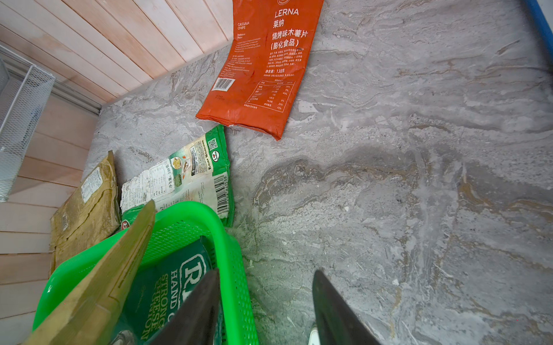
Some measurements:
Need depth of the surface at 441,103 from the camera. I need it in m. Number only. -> 0.242
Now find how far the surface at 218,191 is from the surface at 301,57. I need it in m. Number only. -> 0.257
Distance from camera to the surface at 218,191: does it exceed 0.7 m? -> No.
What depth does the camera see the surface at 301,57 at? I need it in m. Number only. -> 0.328
